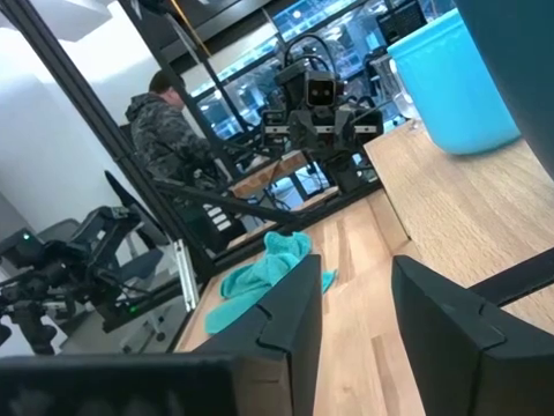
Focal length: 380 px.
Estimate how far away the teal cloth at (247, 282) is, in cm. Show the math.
Real size ≈ 22.0 cm
Endpoints: (204, 326), (298, 232)
Size in pixels = √((298 − 204)² + (326 − 232)²) = 133 px
Depth = focal length × real size / size in pixels = 380 × 22.0 / 133 = 62.9 cm
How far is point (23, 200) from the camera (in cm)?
352.3
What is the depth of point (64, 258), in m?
0.70
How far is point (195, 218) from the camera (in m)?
0.82
